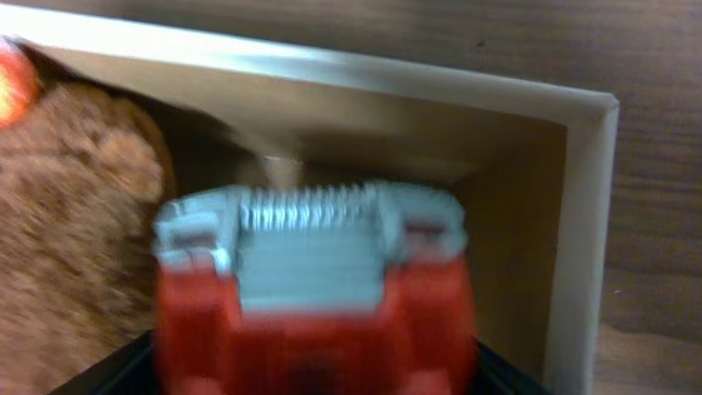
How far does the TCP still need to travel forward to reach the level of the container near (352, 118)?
1.5 in
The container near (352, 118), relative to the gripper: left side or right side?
Right
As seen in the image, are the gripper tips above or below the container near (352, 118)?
Below
